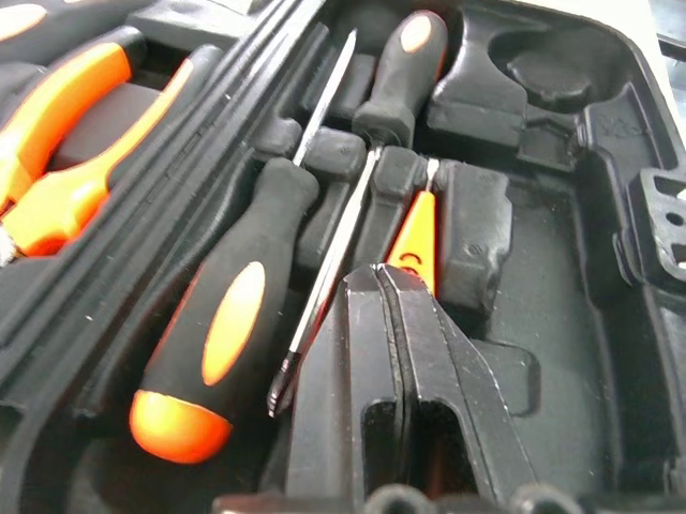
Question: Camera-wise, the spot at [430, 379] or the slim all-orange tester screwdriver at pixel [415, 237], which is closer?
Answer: The spot at [430, 379] is in front.

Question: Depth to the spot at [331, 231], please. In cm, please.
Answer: About 12.1 cm.

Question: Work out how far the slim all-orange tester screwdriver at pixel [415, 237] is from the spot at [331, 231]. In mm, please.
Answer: Estimated: 23 mm.

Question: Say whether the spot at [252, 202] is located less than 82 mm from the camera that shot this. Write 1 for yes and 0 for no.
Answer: 0

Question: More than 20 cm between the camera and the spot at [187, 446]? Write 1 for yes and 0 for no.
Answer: 0

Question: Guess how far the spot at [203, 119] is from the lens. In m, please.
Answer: Estimated at 0.128 m.

